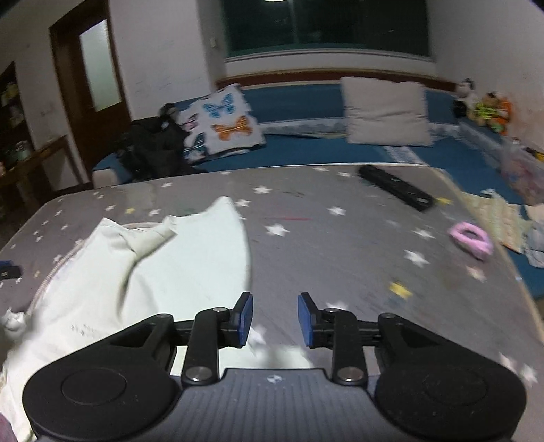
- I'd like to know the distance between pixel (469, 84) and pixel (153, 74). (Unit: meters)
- 2.45 m
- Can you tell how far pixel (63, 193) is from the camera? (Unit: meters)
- 2.42 m
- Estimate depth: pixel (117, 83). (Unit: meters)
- 1.73 m
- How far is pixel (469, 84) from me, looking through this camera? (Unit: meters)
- 1.29 m
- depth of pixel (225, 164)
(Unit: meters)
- 1.45 m
